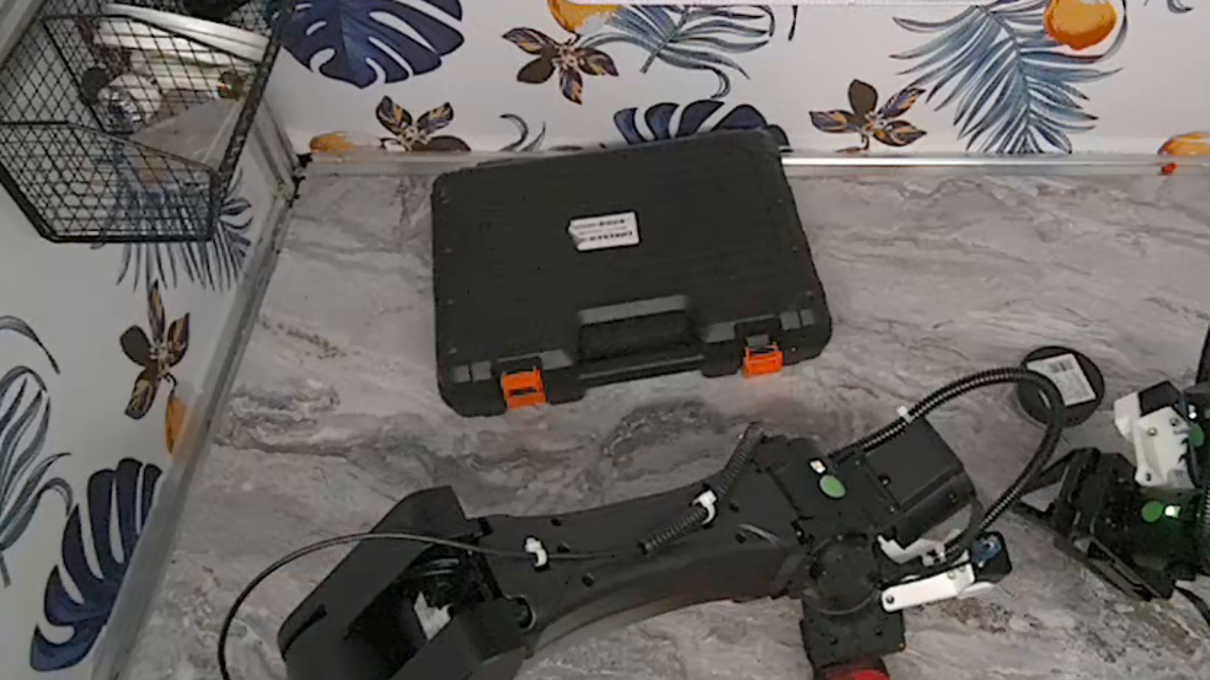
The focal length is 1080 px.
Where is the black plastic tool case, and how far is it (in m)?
(557, 276), 1.082 m
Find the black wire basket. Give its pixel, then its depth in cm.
(106, 86), 85.3 cm
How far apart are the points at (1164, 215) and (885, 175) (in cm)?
31.1
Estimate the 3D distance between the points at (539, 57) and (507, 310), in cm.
31.1
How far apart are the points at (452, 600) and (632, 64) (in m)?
0.78
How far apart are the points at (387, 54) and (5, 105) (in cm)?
46.5
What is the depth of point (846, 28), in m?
1.14
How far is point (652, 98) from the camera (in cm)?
121.8
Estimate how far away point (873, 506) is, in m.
0.66
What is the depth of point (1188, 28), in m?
1.13
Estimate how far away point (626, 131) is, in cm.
127.0
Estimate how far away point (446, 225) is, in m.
1.10
